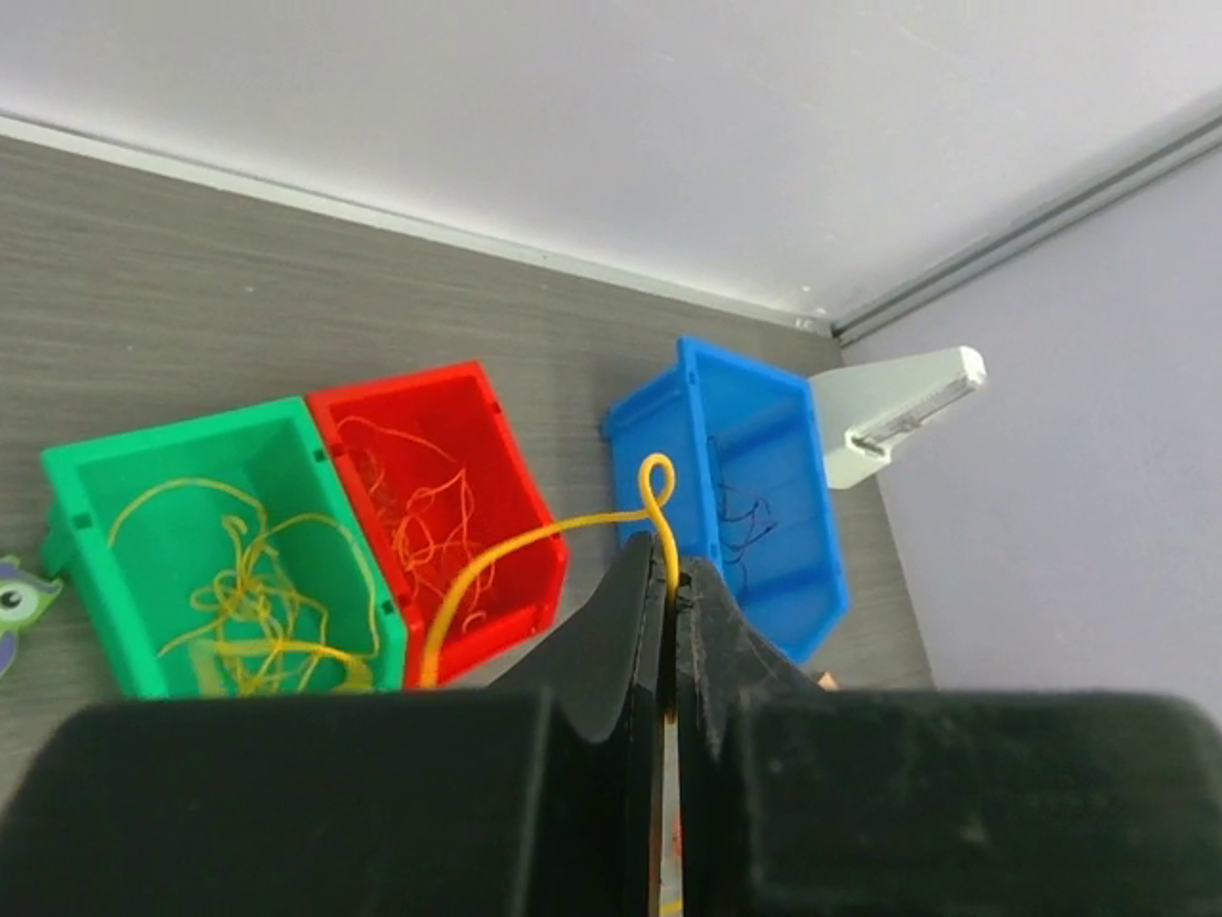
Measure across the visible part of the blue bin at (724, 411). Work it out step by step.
True size: about 20.5 cm
Opposite edges: (648, 385), (839, 556)
Apparent size = sqrt((839 - 648)^2 + (556 - 385)^2) = 256 px
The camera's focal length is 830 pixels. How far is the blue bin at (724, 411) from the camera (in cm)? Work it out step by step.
Distance = focal length * true size / apparent size = 830 * 20.5 / 256 = 66.5 cm
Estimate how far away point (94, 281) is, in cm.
46.3
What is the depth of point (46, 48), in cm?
44.0
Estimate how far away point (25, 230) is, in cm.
44.8
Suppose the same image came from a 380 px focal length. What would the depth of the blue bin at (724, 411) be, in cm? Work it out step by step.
Distance = focal length * true size / apparent size = 380 * 20.5 / 256 = 30.4 cm
